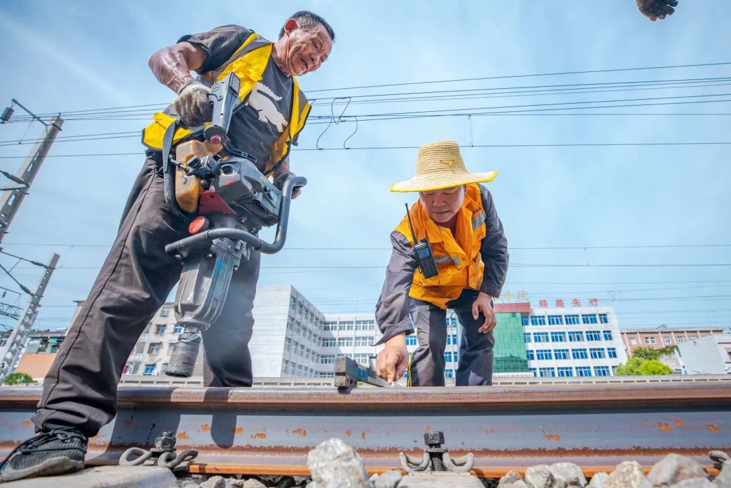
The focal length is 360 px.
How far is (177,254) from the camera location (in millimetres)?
1772

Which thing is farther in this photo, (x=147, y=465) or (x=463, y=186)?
(x=463, y=186)

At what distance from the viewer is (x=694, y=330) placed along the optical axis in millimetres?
70188

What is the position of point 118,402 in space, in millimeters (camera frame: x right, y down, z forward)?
(-1214, 781, 1747)

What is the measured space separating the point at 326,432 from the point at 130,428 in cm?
98

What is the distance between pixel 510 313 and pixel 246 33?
63.4m

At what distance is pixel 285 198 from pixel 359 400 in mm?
1230

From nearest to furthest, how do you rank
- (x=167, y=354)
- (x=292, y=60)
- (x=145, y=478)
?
(x=145, y=478) < (x=292, y=60) < (x=167, y=354)

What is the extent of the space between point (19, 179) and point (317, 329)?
55.0 meters

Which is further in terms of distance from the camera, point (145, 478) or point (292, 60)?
point (292, 60)

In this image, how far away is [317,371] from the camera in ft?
197

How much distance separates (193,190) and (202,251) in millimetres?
307

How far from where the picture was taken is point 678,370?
50031 millimetres

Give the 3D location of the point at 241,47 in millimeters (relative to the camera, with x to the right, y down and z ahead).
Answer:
(-814, -1284, 2328)

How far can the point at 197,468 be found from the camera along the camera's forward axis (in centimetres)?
147

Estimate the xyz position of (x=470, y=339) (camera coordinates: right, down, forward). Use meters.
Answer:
(0.83, 0.76, 2.83)

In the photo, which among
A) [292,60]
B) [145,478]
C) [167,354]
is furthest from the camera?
[167,354]

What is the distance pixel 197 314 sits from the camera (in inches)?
64.4

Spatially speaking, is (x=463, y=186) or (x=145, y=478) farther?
(x=463, y=186)

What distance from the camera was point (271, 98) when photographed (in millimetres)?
2400

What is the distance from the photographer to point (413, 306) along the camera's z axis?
9.46ft

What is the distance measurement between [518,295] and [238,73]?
66.6 m

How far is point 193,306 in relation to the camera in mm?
1652
